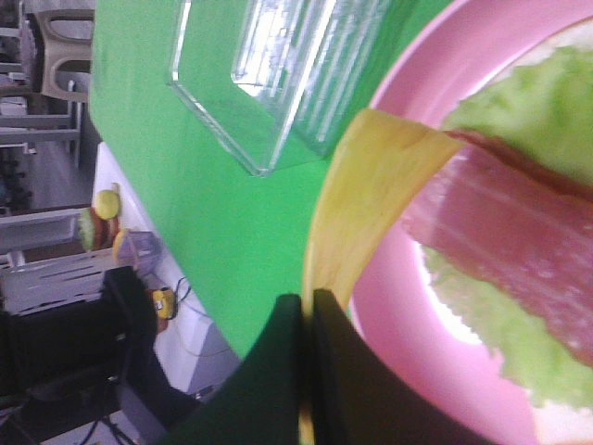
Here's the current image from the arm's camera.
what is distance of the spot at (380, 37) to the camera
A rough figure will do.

23 cm

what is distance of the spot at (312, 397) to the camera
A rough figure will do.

10 cm

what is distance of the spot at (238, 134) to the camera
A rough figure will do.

28 cm

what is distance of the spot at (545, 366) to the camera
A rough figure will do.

16 cm

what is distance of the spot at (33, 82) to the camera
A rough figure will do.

188 cm

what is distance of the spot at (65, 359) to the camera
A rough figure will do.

47 cm

